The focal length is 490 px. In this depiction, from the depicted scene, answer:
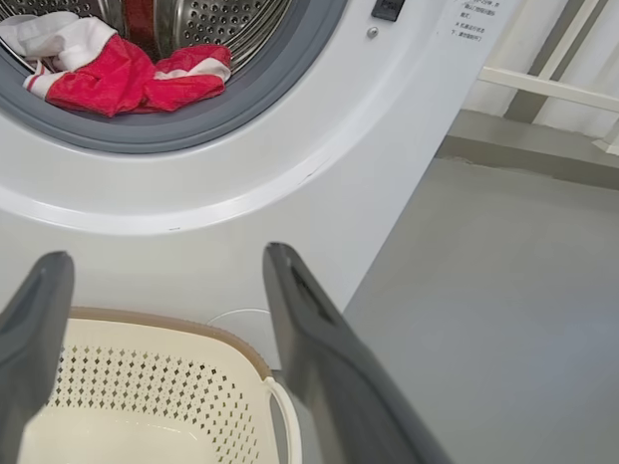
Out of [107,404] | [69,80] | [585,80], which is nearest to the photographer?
[69,80]

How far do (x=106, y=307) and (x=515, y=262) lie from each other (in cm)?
87.0

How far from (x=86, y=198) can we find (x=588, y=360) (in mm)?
851

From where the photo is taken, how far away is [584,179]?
161.0 centimetres

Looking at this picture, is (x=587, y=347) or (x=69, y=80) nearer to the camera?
(x=69, y=80)

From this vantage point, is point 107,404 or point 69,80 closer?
point 69,80

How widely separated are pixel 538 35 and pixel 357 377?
1611 mm

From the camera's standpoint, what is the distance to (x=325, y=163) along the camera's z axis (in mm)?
446

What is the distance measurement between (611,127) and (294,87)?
1.61 m

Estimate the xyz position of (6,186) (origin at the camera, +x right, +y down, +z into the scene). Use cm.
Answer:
(-26.3, -3.6, 38.0)

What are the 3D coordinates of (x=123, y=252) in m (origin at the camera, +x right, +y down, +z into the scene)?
(-0.175, 0.022, 0.445)

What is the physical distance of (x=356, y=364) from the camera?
7.7cm

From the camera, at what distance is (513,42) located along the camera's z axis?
56.08 inches

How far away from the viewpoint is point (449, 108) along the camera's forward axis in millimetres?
442

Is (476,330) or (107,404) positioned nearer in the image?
(107,404)

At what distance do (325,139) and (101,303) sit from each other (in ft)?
0.91

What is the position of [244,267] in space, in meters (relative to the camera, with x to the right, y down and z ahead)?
(-0.065, 0.037, 0.503)

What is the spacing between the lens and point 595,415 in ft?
2.72

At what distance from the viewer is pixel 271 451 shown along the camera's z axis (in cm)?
44.6

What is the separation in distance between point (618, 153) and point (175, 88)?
1.65 meters

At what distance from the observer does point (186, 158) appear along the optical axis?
42.2cm

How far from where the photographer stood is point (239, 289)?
0.52 m

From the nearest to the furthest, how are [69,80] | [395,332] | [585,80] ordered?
1. [69,80]
2. [395,332]
3. [585,80]
